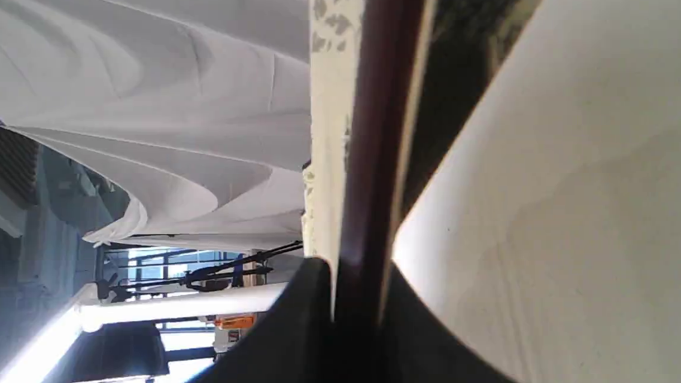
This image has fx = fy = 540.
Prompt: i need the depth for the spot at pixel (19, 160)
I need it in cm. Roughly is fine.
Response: 537cm

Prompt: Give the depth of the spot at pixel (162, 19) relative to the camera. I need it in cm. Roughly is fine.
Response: 148cm

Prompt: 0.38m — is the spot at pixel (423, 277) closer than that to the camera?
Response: no

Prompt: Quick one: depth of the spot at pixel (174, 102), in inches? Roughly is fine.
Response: 77in

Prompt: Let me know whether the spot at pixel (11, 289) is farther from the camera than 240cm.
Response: yes

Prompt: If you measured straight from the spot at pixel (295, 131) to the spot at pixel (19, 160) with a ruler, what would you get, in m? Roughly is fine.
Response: 4.27m

